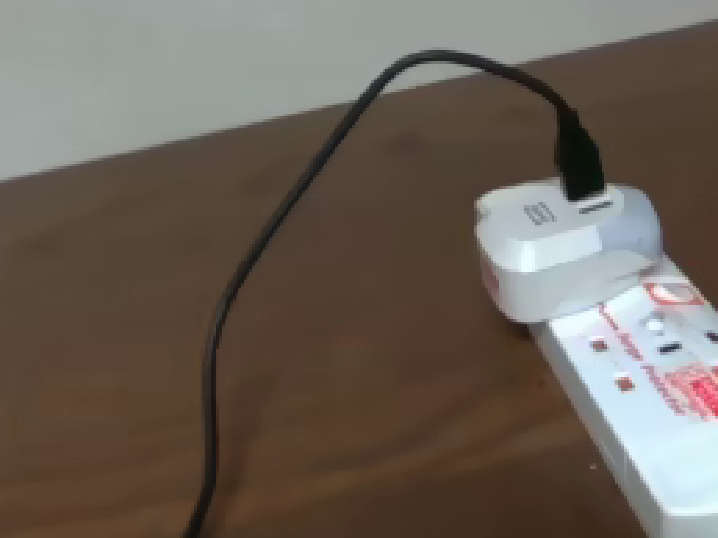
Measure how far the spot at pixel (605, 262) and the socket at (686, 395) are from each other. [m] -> 0.071 m
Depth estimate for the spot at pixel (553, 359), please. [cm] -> 35.6 cm
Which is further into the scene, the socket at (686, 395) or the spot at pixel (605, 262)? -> The spot at pixel (605, 262)
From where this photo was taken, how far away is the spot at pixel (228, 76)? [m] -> 0.602 m
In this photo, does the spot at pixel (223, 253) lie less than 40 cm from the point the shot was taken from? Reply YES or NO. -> NO
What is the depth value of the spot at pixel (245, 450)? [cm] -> 36.0 cm
